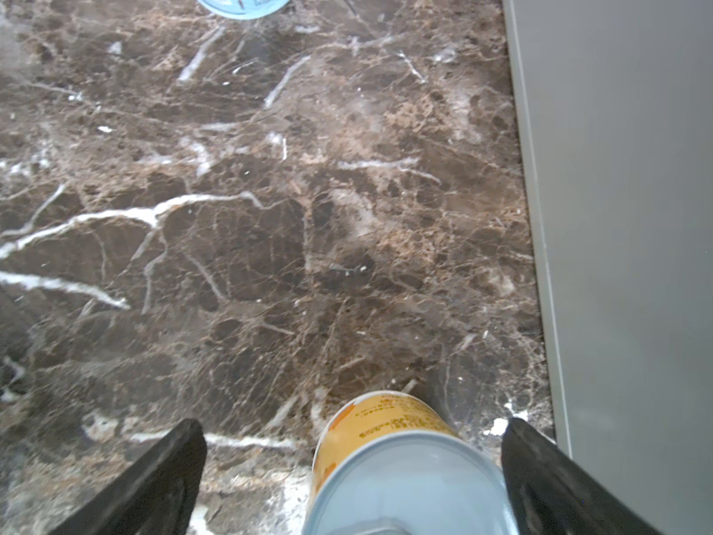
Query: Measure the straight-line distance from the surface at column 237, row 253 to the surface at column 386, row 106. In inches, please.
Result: 4.7
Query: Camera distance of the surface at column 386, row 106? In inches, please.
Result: 7.2
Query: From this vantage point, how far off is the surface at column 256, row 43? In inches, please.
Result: 7.3
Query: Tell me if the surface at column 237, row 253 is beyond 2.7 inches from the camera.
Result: yes
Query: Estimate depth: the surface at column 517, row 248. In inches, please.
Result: 6.8
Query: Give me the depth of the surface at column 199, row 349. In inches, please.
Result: 6.1
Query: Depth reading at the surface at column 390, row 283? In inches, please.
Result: 6.5
